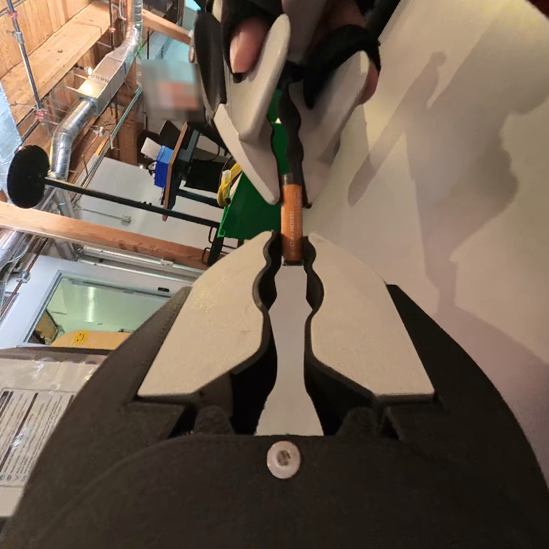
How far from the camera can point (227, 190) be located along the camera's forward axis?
0.529 metres

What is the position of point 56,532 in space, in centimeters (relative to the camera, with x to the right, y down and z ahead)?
(-3.0, 3.6, 4.6)

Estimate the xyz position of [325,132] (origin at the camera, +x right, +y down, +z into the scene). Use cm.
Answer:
(2.6, -7.3, 14.3)

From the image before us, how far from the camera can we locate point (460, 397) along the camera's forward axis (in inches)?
2.47

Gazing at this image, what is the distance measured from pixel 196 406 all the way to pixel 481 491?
0.178 feet

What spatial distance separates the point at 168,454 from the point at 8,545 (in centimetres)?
2.3

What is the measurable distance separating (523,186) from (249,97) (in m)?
0.137

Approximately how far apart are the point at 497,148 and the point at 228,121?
14.5 cm

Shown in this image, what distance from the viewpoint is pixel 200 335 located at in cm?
7.9

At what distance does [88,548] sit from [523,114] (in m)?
0.216

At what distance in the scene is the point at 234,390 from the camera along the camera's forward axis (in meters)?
0.069

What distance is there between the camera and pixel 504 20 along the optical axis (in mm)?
158

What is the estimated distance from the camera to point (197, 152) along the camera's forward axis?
11.937ft

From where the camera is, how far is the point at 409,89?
0.239m

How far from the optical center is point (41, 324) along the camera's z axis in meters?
4.766

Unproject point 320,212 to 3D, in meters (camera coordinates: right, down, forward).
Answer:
(0.062, -0.082, 0.372)

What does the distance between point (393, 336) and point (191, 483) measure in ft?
0.179

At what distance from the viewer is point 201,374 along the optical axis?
7.0 cm
